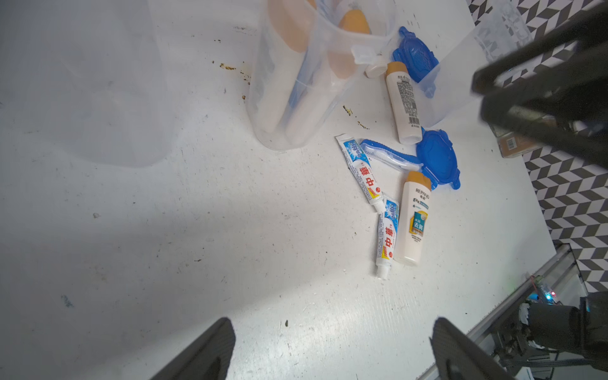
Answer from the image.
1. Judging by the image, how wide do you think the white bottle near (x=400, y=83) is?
I'd put it at 0.035 m.
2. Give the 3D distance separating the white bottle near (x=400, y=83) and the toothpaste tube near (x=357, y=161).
The distance is about 0.154 m.
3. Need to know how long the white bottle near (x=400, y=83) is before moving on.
It measures roughly 0.128 m.
